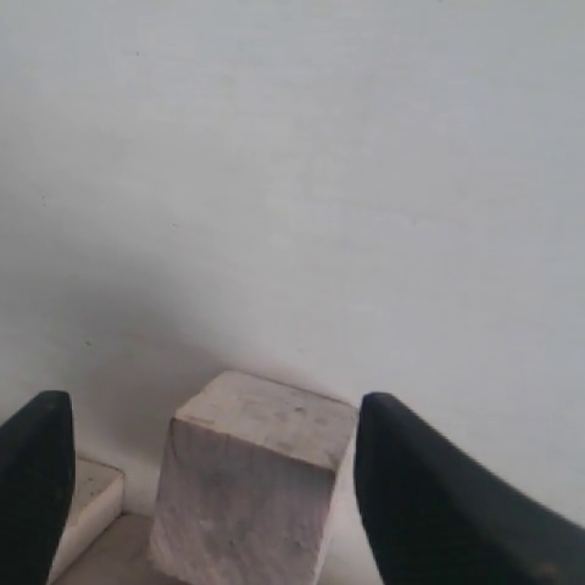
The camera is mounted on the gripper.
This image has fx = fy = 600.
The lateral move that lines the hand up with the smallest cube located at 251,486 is 0.9 centimetres to the right.
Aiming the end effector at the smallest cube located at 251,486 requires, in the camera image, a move down.
